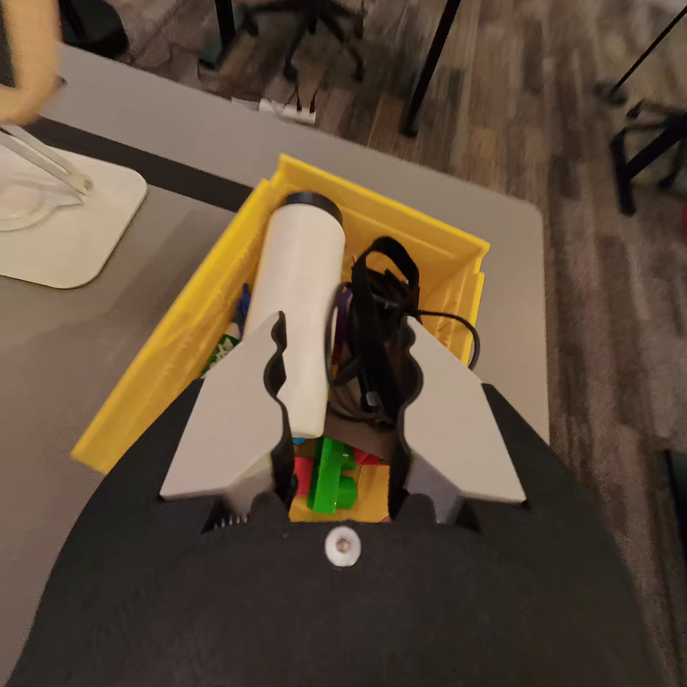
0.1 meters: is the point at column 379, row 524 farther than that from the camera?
No.
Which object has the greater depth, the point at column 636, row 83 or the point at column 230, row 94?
The point at column 636, row 83.
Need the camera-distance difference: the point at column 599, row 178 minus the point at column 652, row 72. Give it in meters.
Approximately -0.60 meters.
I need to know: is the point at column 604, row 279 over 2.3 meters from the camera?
No.
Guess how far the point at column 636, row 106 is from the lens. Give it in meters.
Approximately 1.95 meters.
